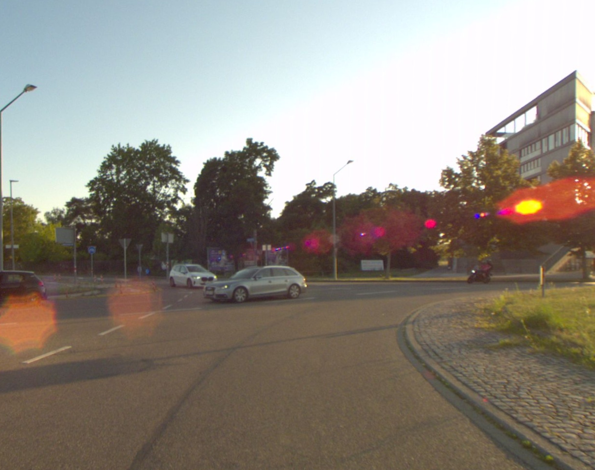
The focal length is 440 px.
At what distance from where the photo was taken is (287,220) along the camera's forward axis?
6609 cm

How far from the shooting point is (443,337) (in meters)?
9.60

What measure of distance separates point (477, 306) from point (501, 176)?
31.8 meters

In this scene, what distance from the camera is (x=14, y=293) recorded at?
1507 cm

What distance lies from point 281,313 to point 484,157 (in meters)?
38.0

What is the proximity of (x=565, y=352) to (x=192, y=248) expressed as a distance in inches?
1781

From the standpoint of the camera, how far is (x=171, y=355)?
24.9 feet

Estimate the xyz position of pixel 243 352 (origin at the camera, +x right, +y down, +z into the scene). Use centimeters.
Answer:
(-103, 213, 795)

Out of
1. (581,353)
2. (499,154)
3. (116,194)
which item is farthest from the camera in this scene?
(116,194)

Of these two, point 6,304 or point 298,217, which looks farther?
point 298,217

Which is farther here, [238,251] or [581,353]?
[238,251]

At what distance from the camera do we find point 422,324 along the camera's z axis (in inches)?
453

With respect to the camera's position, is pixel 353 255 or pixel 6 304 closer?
pixel 6 304

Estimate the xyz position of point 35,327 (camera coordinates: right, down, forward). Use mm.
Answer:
(-7036, 2480, 10540)

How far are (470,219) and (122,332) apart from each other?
39.2 m

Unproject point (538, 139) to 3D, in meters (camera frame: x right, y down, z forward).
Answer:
(38.44, -15.58, 87.06)

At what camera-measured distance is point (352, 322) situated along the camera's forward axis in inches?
479

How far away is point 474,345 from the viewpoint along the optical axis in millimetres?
8621

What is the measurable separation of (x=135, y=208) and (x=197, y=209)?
21157 millimetres

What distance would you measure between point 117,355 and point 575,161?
161ft

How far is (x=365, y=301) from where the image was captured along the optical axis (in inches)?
715

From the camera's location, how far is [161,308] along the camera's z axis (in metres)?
15.5

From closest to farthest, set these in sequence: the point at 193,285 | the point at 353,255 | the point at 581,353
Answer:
the point at 581,353 < the point at 193,285 < the point at 353,255
